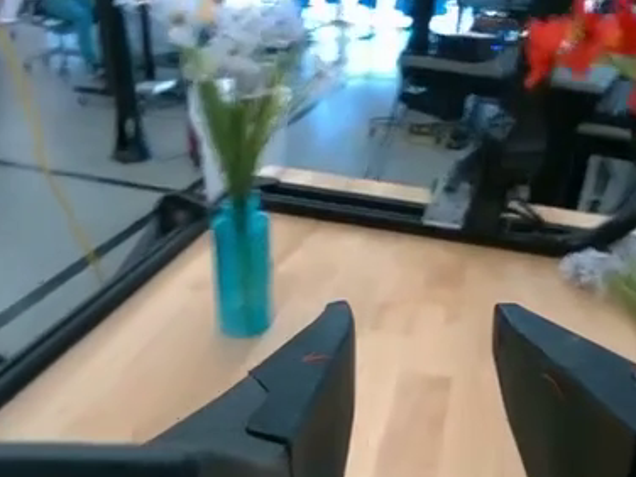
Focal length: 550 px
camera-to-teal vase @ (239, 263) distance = 0.527m.
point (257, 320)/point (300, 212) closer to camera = Point (257, 320).
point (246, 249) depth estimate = 0.523m.
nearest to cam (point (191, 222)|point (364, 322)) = Point (364, 322).
